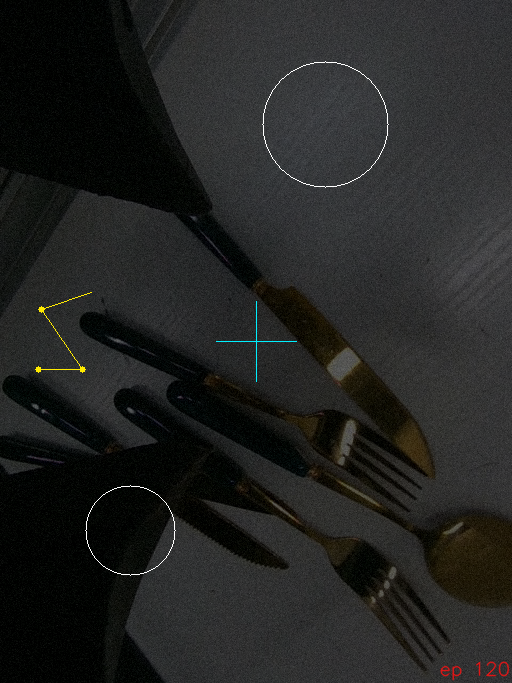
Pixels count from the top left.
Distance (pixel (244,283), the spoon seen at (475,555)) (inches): 6
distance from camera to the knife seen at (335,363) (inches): 8
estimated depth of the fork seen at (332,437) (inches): 8
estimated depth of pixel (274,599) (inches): 8
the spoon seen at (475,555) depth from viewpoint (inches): 7
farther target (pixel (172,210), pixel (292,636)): pixel (292,636)
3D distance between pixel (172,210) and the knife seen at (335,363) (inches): 4
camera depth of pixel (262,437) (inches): 8
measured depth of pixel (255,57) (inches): 8
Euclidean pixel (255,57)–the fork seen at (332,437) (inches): 7
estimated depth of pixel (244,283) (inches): 8
